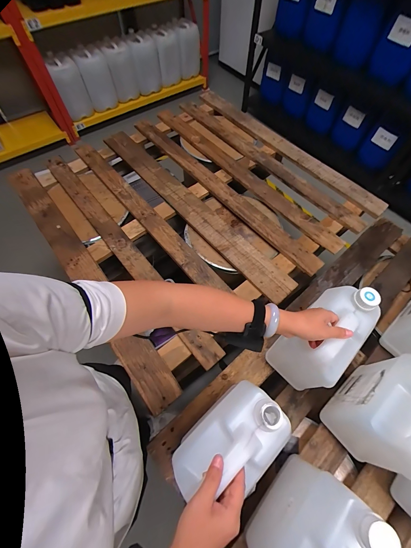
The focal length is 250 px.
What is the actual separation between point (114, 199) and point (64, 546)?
1.033m

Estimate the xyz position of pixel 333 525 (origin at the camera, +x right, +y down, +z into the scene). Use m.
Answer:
(0.185, 0.360, 0.359)

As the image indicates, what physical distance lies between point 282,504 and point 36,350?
0.512 meters

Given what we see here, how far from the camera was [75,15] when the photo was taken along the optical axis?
1600mm

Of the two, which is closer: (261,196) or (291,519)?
(291,519)

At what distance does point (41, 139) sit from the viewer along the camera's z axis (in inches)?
82.00

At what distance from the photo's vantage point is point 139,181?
4.959 ft

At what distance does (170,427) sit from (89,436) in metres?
0.416

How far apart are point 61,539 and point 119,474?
19.9cm

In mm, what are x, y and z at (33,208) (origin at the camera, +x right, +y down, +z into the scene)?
(-688, -267, 995)

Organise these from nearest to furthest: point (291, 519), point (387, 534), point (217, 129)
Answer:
point (387, 534), point (291, 519), point (217, 129)

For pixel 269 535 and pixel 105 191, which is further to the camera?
pixel 105 191

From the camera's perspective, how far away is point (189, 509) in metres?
0.324

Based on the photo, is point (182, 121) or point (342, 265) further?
point (182, 121)

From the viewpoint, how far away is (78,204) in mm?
1018

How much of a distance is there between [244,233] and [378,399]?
67.8cm

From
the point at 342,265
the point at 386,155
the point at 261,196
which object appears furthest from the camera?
the point at 386,155

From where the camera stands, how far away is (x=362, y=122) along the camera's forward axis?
1.759m

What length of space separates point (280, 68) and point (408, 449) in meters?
2.756

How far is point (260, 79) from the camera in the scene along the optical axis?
226.3 centimetres

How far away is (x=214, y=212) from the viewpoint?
984 mm

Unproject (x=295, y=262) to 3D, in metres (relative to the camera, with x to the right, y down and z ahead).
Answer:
(0.322, -0.044, 0.865)

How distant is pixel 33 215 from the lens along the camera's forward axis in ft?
3.280
